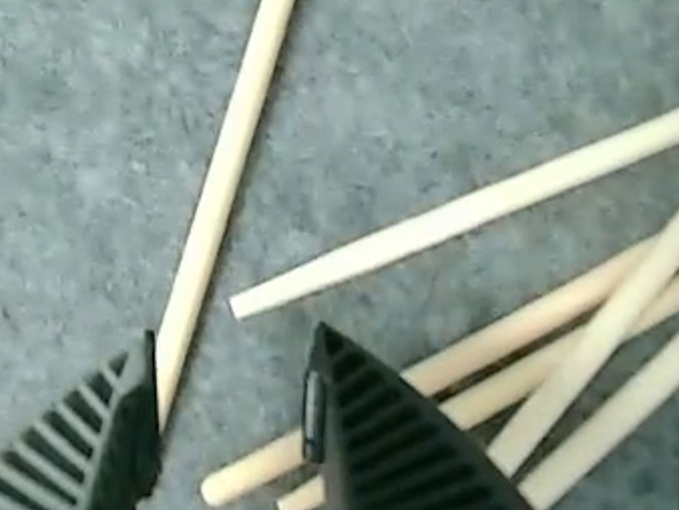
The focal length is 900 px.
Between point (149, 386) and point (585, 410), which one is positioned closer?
point (149, 386)

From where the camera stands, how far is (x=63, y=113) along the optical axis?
16.8 centimetres

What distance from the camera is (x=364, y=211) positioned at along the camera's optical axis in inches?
6.47

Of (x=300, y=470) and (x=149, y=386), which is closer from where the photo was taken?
(x=149, y=386)

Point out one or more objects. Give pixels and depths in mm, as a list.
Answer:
- long stick [254, 75]: 163 mm

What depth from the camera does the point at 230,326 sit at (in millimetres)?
162

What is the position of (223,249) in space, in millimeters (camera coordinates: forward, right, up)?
(164, -21, 1)

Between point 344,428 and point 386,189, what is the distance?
0.067 m

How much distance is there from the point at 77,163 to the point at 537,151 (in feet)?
0.275

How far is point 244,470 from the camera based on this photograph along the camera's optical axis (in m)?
0.156

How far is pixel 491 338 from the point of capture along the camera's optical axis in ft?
0.521

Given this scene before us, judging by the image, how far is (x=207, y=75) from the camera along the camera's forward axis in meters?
0.168

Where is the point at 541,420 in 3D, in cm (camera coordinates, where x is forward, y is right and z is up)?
(15.4, 3.3, -2.7)

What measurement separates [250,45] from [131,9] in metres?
0.026

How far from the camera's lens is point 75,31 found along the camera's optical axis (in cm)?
17.0

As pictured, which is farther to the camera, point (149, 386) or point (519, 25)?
point (519, 25)

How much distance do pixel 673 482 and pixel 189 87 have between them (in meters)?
0.108

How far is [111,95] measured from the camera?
16.8 centimetres
